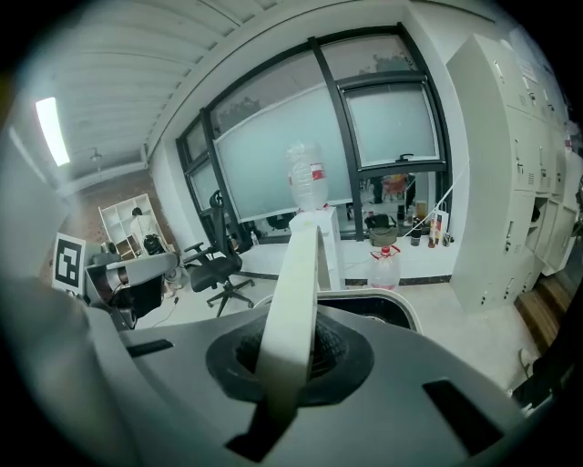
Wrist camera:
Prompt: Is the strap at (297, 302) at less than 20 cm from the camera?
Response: Yes

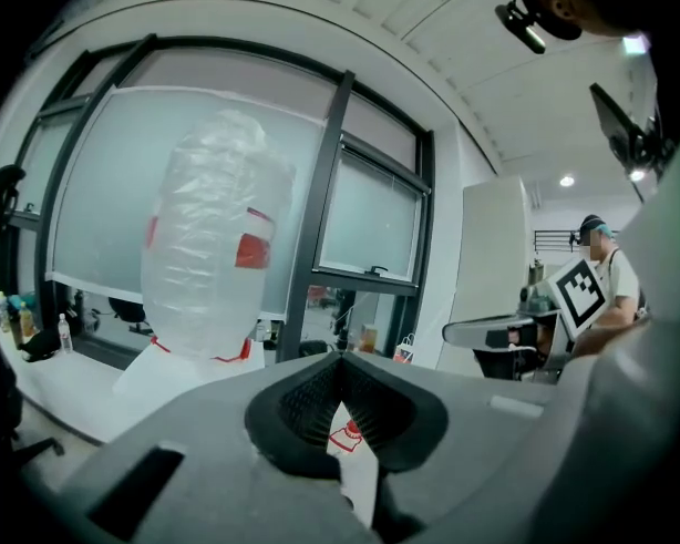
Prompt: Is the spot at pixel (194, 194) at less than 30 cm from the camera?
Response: Yes

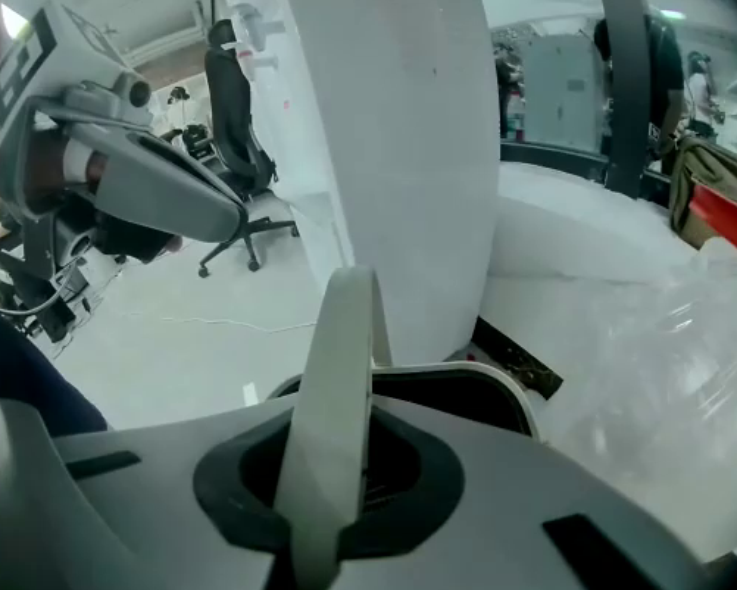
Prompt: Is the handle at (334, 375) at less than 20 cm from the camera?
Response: Yes

